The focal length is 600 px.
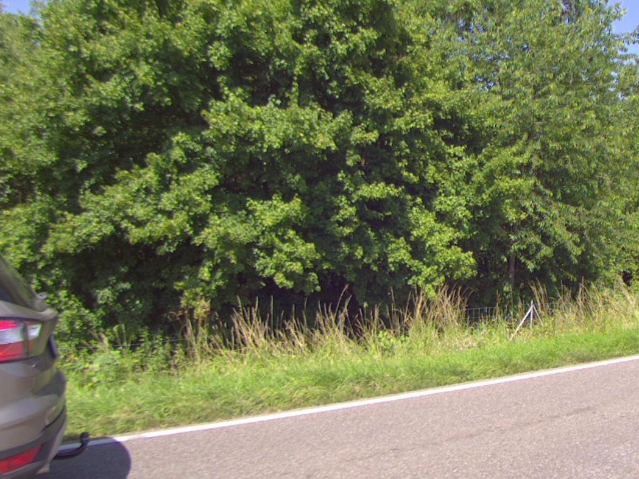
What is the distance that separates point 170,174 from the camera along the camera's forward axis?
10230 mm

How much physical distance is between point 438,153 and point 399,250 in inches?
124

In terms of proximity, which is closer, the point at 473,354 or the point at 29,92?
the point at 473,354

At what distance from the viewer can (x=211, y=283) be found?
1014 cm

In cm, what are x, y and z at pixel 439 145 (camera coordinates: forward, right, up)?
(1286, 259, 195)

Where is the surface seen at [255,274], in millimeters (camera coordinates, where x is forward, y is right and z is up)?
(11037, -1103, -613)

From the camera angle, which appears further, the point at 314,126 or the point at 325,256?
the point at 325,256

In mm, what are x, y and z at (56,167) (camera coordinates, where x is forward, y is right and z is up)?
(10922, -4309, 1143)

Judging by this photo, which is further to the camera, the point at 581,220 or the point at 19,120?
the point at 581,220

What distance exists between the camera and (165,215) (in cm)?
1020

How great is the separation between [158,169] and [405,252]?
4341 millimetres

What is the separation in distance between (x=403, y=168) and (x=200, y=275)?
3.95 metres

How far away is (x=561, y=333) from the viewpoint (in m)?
11.0

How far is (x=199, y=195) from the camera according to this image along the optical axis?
9.76 metres

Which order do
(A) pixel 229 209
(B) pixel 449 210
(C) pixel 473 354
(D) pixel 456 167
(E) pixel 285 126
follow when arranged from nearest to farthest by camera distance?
(C) pixel 473 354
(E) pixel 285 126
(A) pixel 229 209
(B) pixel 449 210
(D) pixel 456 167

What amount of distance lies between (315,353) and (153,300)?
486cm

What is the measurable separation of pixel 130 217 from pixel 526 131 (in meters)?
9.13

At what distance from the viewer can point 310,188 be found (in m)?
10.7

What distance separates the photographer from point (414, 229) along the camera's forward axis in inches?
447

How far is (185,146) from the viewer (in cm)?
1005

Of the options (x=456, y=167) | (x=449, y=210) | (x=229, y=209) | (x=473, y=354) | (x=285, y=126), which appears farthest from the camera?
(x=456, y=167)

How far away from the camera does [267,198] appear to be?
36.3ft

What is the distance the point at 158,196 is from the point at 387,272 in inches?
190
